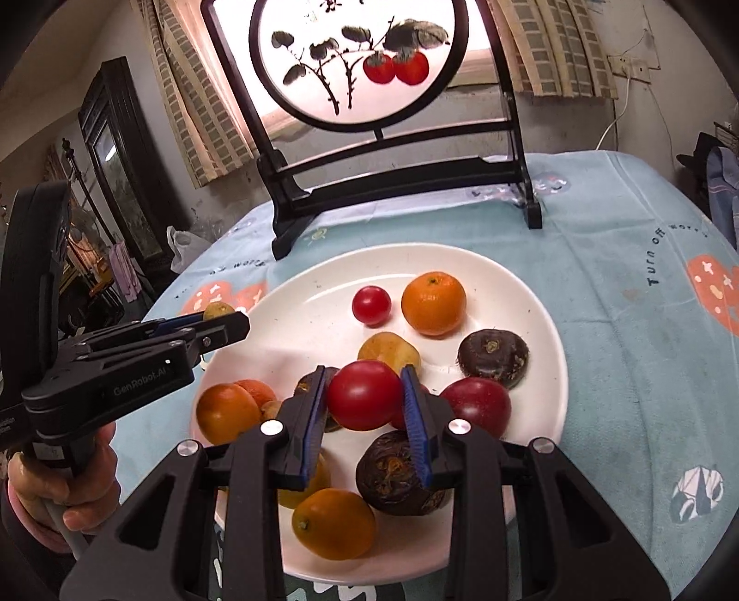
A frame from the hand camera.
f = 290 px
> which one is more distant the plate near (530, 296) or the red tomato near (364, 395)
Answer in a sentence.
The plate is deeper.
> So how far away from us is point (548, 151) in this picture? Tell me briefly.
Maybe 709 mm.
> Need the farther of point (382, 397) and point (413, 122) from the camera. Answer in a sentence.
That's point (413, 122).
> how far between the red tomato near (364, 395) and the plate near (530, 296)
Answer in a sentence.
They're about 126 mm apart.
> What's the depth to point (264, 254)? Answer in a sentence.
That's 415 mm.
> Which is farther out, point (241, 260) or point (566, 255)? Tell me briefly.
Point (241, 260).
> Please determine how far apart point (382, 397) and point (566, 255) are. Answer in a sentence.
The distance is about 227 mm.
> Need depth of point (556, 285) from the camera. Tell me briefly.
About 200 mm from the camera.
